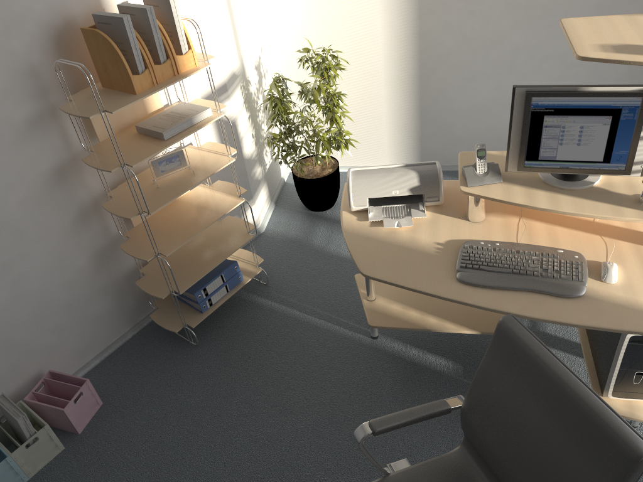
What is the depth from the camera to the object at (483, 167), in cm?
237.1
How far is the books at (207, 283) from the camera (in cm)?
316.4
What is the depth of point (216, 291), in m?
3.156
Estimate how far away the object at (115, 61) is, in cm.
236.0
